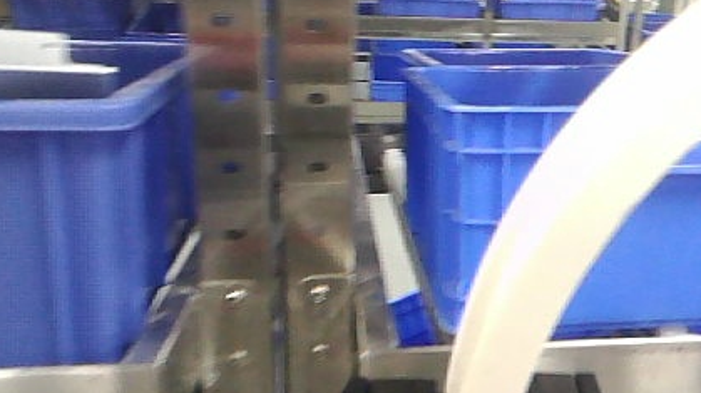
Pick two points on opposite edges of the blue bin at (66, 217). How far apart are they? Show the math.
Actual size ≈ 15.3 cm
Opposite edges: (66, 99), (66, 362)
Size in pixels = 362 - 99 = 263 px
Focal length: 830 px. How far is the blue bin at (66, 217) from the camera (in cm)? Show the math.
Depth = focal length × actual size / size in pixels = 830 × 15.3 / 263 = 48.3 cm
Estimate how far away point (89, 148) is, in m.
0.465
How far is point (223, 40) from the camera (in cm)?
52.0
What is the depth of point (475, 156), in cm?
58.6
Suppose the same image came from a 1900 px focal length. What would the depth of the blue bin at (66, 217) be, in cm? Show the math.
Depth = focal length × actual size / size in pixels = 1900 × 15.3 / 263 = 110.5 cm
